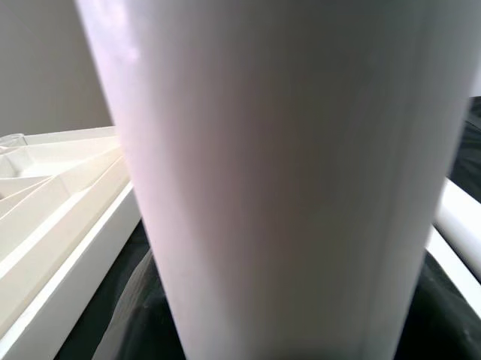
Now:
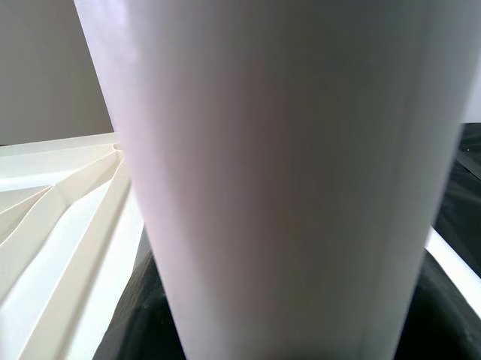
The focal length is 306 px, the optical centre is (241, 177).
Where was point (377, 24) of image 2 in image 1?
on the gripper
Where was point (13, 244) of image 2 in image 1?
[13, 234]
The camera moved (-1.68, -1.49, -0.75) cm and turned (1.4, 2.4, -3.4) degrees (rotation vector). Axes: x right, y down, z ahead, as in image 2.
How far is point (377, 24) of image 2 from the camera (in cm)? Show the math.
Match in image 1: it moves with the camera, so can't triangulate
Depth by eye: about 3.9 cm
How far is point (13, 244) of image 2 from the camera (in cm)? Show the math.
Match in image 1: (13, 234)
Lens distortion: small
Corrected for the turn = (13, 234) rotated by (-1.4, -2.4, 3.4) degrees = (-12, 229)
Parallax in x = -12 - 13 = -25 px
Pixels from centre = -12 - 241 = -253 px
Depth = (focal length * move right - pixels from centre * move ahead) / parallax = (306 * (-1.68) - (-253) * (-0.75)) / (-25) = (-514.08 - 189.75) / (-25) = -703.83 / (-25) = 28.2 cm
